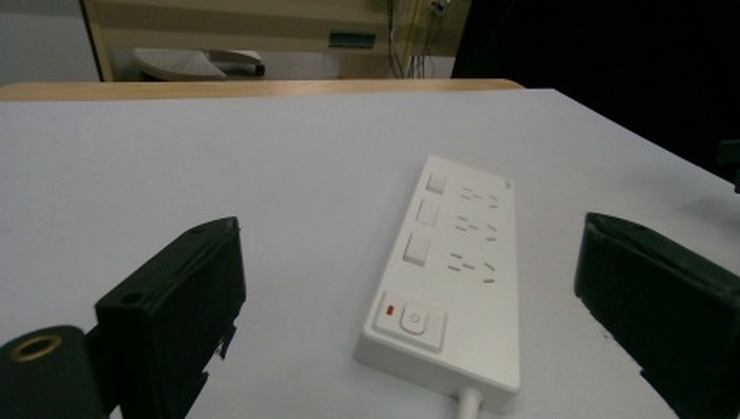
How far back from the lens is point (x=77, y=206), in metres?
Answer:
0.261 m
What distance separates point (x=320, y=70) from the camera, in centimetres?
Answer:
224.9 cm
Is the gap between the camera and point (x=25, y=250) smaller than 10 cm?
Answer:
no
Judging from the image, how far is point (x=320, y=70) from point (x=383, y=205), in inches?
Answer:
83.2 in
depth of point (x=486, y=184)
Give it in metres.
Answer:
0.341 m
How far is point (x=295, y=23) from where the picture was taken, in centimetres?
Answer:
143.5 cm
